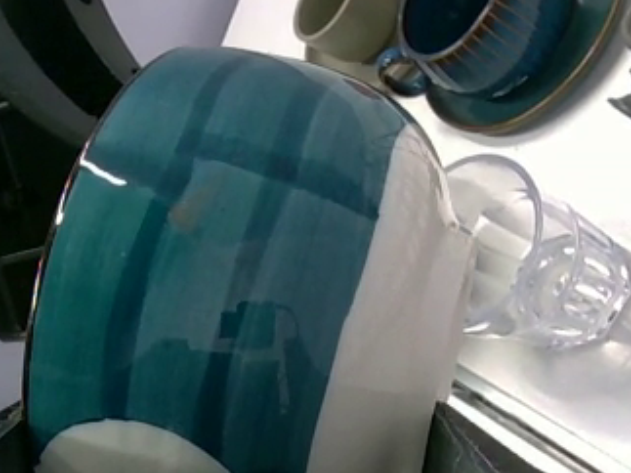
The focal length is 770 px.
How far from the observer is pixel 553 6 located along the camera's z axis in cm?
44.4

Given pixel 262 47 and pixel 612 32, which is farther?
pixel 262 47

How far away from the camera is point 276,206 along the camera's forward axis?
119 millimetres

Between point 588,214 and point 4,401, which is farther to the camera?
point 4,401

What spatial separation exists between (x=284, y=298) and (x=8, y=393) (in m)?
0.789

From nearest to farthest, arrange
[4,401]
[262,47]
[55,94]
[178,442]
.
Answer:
[178,442], [55,94], [262,47], [4,401]

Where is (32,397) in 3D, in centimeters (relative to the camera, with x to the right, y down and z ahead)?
(-4.6, 2.6, 12.0)

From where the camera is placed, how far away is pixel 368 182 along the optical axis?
126 mm

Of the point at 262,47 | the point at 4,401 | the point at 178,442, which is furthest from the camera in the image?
the point at 4,401

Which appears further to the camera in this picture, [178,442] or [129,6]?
[129,6]

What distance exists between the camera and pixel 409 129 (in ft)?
0.465

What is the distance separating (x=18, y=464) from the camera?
0.394 feet

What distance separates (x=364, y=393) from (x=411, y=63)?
1.286 feet

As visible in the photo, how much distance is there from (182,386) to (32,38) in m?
0.155

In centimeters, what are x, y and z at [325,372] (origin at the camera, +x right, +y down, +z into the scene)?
(0.1, 2.1, 11.6)

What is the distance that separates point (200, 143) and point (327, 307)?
0.108 feet

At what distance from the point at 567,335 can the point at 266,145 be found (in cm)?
30.8

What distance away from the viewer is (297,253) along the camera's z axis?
0.117m

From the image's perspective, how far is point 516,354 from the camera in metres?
0.424

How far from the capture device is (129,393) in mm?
113

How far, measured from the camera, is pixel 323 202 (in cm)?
12.1

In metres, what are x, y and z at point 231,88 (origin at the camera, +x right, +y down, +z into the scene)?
(-0.014, -0.024, 0.132)
